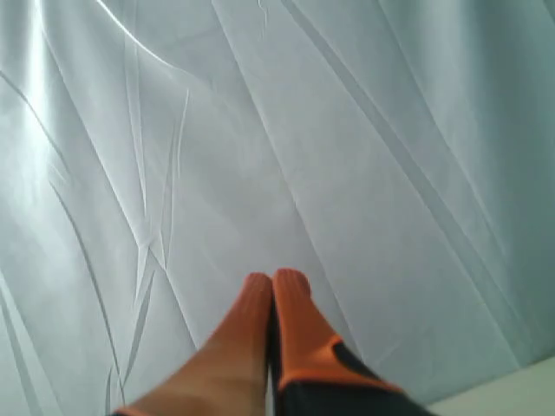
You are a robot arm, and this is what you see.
Q1. What is the distance between the camera and the spot at pixel (440, 217)? Measure in centimeters. Return JSON.
A1. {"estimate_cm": 70.9}

Q2. What's the range from the camera to the spot at pixel (349, 128)? Measure in centimeters. Return JSON.
A2. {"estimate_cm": 72.3}

Q3. How far off is the spot at pixel (457, 159) from the spot at pixel (349, 128)? Measure in centimeters. Return JSON.
A3. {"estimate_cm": 18.4}

Q4. So how far away from us is the spot at pixel (457, 159) in this picture? Measure in centimeters. Return JSON.
A4. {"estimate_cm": 70.9}

